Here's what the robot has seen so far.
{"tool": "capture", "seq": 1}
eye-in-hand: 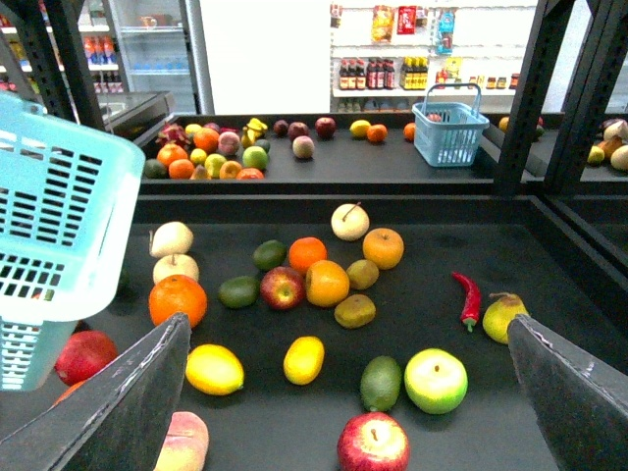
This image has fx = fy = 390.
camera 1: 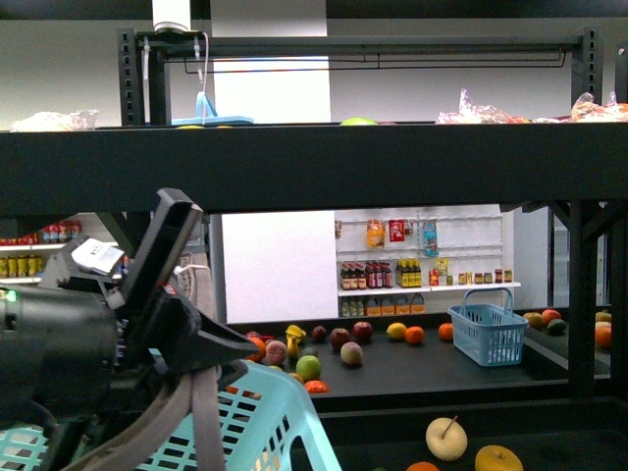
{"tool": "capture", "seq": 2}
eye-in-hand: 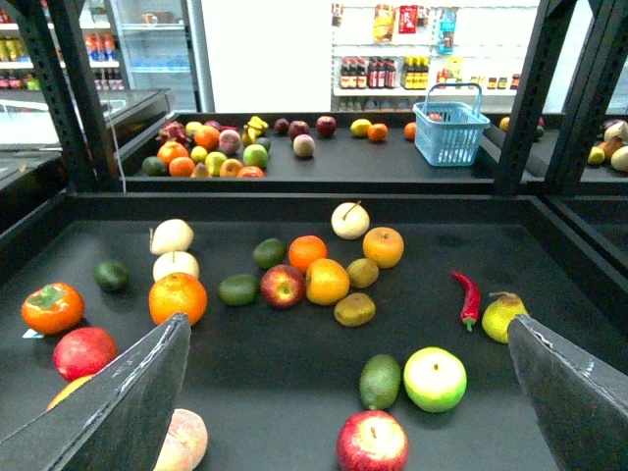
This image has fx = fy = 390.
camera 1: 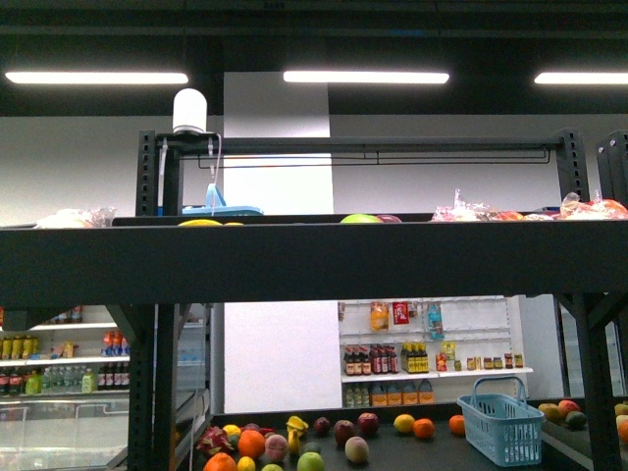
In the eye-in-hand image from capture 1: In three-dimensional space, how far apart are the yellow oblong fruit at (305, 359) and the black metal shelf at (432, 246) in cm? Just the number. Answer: 46
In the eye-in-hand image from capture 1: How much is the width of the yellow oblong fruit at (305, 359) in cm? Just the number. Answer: 6
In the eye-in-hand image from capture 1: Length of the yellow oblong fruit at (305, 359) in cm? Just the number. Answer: 8
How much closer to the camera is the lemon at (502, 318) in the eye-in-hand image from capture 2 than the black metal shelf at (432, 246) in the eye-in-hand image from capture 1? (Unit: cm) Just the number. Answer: 27
